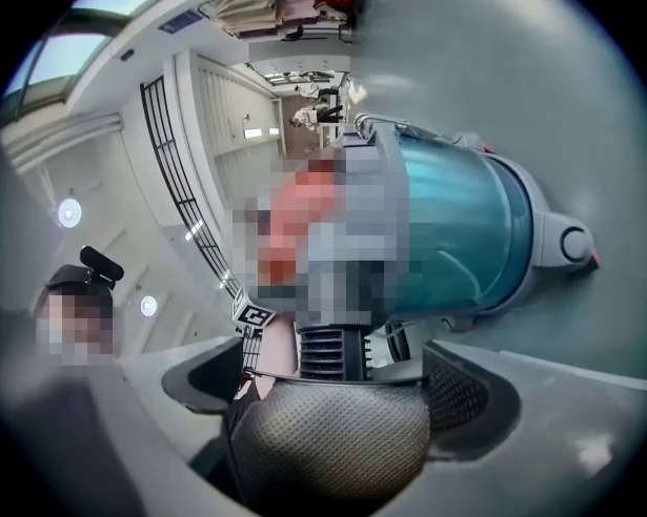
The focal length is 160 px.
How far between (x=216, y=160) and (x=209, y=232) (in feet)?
5.049

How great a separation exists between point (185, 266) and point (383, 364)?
556.8 centimetres

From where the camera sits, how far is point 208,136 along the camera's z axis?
189.7 cm

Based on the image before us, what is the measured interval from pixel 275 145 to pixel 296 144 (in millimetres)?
1031

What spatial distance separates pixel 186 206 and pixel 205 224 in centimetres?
55.5

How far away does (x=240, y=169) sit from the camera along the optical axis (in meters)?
3.410

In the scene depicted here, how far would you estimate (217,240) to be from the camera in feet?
9.666

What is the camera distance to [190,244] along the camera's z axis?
14.225ft

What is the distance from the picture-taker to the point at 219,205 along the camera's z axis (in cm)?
255.1

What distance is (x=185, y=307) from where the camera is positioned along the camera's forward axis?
4.492 metres

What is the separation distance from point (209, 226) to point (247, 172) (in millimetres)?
1948

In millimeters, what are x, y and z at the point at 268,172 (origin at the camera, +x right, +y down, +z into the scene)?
(-1910, -2980, 5019)

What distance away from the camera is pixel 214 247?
3.391m

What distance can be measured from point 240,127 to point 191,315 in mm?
6152

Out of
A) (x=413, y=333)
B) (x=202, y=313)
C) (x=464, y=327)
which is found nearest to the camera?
(x=464, y=327)

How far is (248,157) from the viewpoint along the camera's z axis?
3.726m

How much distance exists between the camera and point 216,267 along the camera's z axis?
3.858m

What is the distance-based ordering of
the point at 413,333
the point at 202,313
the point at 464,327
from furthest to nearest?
the point at 202,313
the point at 413,333
the point at 464,327

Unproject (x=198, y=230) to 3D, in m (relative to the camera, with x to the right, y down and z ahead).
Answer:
(-2.826, -0.636, 3.058)

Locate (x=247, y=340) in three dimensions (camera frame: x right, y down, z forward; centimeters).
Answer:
(-269.8, 291.0, 496.6)

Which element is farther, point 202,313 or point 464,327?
point 202,313

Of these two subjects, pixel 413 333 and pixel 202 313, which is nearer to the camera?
pixel 413 333
